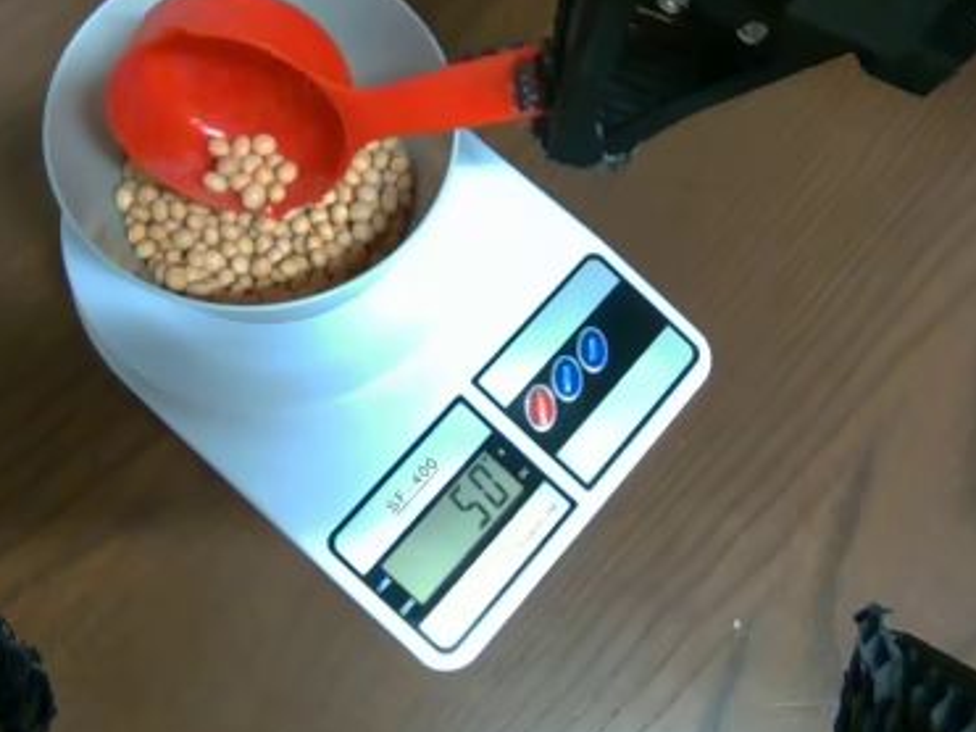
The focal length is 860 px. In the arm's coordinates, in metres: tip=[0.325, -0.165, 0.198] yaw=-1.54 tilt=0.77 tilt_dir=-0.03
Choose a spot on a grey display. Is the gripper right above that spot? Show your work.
Grey display: at (480, 506)
Going straight down, the gripper lands at: (401, 659)
Error right in the picture ≈ 0.025 m
Error up in the picture ≈ 0.049 m
Picture right, in the arm's axes = (cos(yaw), sin(yaw)) = (cos(-1.54), sin(-1.54)) = (0.031, -1.000)
Picture up, in the arm's axes = (-sin(yaw), cos(yaw)) = (1.000, 0.031)
Move = error right * picture right + error up * picture up = 0.025 * (0.031, -1.000) + 0.049 * (1.000, 0.031) = (0.050, -0.023) m
Goal = tip + move = (0.325, -0.165) + (0.050, -0.023) = (0.375, -0.188) m
Length of the move = sqrt(0.050^2 + (-0.023)^2) = 0.055 m
Lined up (within 0.02 m)? 0.055 >= 0.02, so no
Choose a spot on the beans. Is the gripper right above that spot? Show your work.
Beans: at (256, 238)
Going straight down, the gripper lands at: (401, 659)
Error right in the picture ≈ -0.050 m
Error up in the picture ≈ 0.128 m
Picture right, in the arm's axes = (cos(yaw), sin(yaw)) = (cos(-1.54), sin(-1.54)) = (0.031, -1.000)
Picture up, in the arm's axes = (-sin(yaw), cos(yaw)) = (1.000, 0.031)
Move = error right * picture right + error up * picture up = -0.050 * (0.031, -1.000) + 0.128 * (1.000, 0.031) = (0.126, 0.054) m
Goal = tip + move = (0.325, -0.165) + (0.126, 0.054) = (0.451, -0.111) m
Length of the move = sqrt(0.126^2 + 0.054^2) = 0.137 m
Lined up (within 0.02 m)? 0.137 >= 0.02, so no
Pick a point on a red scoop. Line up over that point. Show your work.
Red scoop: at (243, 85)
Going straight down, the gripper lands at: (401, 659)
Error right in the picture ≈ -0.049 m
Error up in the picture ≈ 0.147 m
Picture right, in the arm's axes = (cos(yaw), sin(yaw)) = (cos(-1.54), sin(-1.54)) = (0.031, -1.000)
Picture up, in the arm's axes = (-sin(yaw), cos(yaw)) = (1.000, 0.031)
Move = error right * picture right + error up * picture up = -0.049 * (0.031, -1.000) + 0.147 * (1.000, 0.031) = (0.145, 0.054) m
Goal = tip + move = (0.325, -0.165) + (0.145, 0.054) = (0.470, -0.111) m
Length of the move = sqrt(0.145^2 + 0.054^2) = 0.155 m
Lined up before the move (within 0.02 m)? 0.155 >= 0.02, so no
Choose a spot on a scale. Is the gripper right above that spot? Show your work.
Scale: at (503, 217)
Going straight down, the gripper lands at: (401, 659)
Error right in the picture ≈ 0.033 m
Error up in the picture ≈ 0.153 m
Picture right, in the arm's axes = (cos(yaw), sin(yaw)) = (cos(-1.54), sin(-1.54)) = (0.031, -1.000)
Picture up, in the arm's axes = (-sin(yaw), cos(yaw)) = (1.000, 0.031)
Move = error right * picture right + error up * picture up = 0.033 * (0.031, -1.000) + 0.153 * (1.000, 0.031) = (0.154, -0.028) m
Goal = tip + move = (0.325, -0.165) + (0.154, -0.028) = (0.479, -0.193) m
Length of the move = sqrt(0.154^2 + (-0.028)^2) = 0.157 m
Lined up (within 0.02 m)? 0.157 >= 0.02, so no
